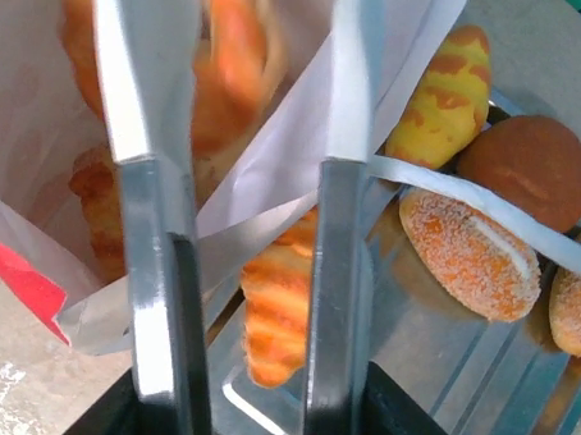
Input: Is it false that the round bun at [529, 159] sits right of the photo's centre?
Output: No
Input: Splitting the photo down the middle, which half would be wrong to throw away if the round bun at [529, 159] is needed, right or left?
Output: Right
